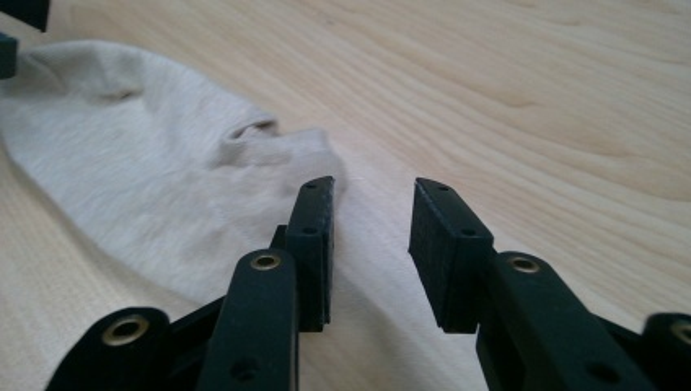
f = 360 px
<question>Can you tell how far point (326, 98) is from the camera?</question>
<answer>In camera coordinates, point (326, 98) has a depth of 191 millimetres.</answer>
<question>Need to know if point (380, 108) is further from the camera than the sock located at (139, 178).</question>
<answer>Yes</answer>
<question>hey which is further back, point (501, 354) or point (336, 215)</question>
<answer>Between point (501, 354) and point (336, 215), the object deeper in the scene is point (336, 215).</answer>
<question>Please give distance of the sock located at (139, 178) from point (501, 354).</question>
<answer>The actual distance between the sock located at (139, 178) and point (501, 354) is close to 152 millimetres.</answer>
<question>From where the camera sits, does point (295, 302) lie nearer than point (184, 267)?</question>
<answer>Yes</answer>
